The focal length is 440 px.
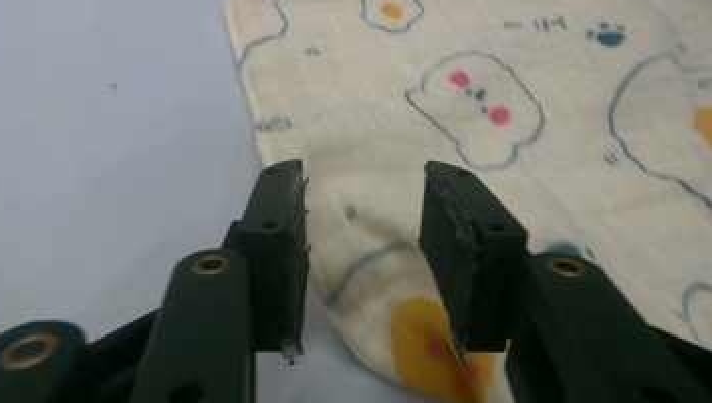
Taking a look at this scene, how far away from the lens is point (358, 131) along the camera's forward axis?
15.5cm

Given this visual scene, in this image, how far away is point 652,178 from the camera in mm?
159

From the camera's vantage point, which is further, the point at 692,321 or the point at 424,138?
the point at 424,138

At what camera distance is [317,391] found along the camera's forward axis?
11.5 centimetres

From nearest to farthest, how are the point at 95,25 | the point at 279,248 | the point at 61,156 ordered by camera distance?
the point at 279,248, the point at 61,156, the point at 95,25

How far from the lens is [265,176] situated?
9.9cm

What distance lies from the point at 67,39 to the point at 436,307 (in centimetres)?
18.3

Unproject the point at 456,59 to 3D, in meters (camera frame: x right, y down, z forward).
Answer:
(0.041, -0.059, 0.184)

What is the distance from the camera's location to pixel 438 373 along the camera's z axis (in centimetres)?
10.4

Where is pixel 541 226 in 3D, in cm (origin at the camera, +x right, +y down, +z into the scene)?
(5.7, 0.8, 13.8)

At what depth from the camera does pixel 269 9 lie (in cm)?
19.6

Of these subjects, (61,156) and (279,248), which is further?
(61,156)

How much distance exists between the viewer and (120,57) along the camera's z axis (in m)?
0.174

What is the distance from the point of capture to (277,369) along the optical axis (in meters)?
0.117

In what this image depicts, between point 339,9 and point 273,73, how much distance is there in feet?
0.159

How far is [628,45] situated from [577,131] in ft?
0.201

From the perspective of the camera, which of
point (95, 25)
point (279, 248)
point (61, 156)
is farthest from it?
point (95, 25)

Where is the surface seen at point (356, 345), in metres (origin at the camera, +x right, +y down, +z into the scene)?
(0.000, 0.037, 0.110)

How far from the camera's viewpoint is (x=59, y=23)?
0.182 meters

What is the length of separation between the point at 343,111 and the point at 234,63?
0.053 m

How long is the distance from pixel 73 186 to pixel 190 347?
0.114 meters

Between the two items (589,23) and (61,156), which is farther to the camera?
(589,23)

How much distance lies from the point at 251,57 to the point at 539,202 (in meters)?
0.124
